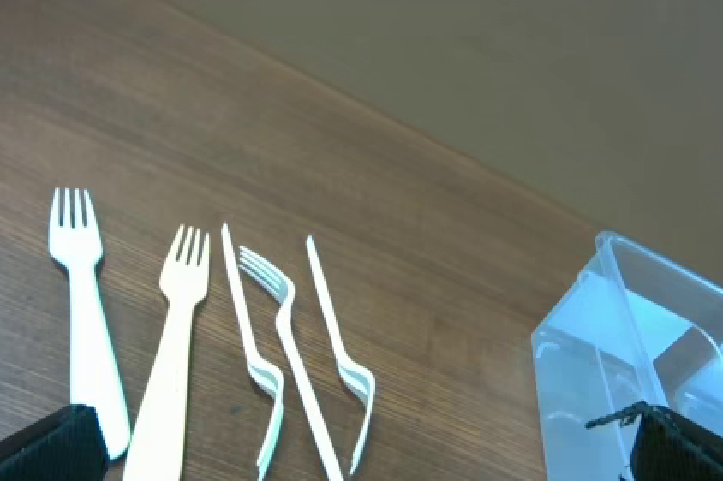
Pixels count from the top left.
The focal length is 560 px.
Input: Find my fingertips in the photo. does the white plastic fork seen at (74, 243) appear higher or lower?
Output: higher
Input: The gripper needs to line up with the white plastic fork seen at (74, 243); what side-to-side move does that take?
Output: 15.8 centimetres left
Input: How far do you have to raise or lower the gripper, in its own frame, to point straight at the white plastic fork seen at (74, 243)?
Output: 6.2 centimetres down
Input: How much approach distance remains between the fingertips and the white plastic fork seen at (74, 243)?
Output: 19.2 centimetres
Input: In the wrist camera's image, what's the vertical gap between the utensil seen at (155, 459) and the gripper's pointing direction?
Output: 11.5 centimetres down
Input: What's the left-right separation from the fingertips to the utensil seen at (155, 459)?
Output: 9.1 centimetres left
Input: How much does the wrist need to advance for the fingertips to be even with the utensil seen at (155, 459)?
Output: 9.7 centimetres
